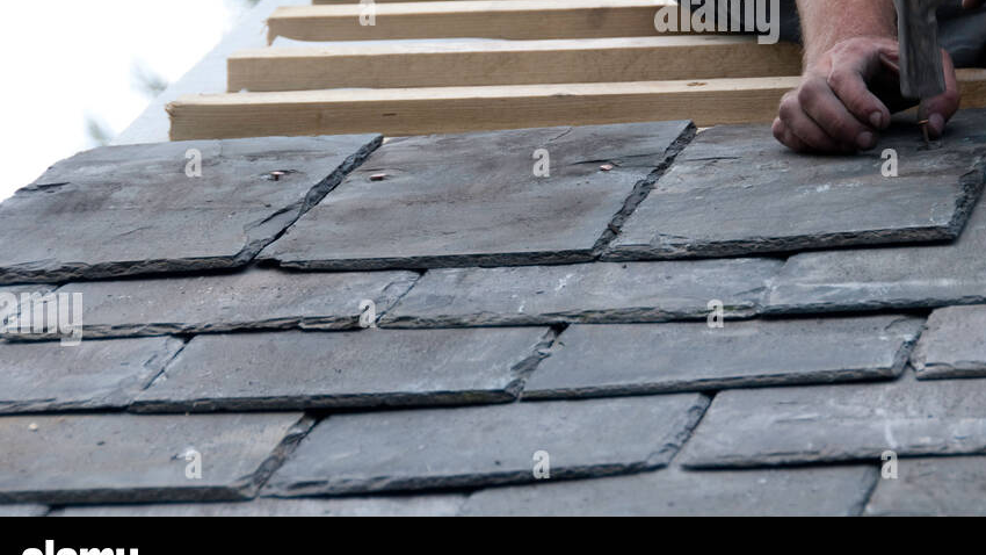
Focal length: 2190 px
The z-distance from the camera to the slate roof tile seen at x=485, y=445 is 43 inches.
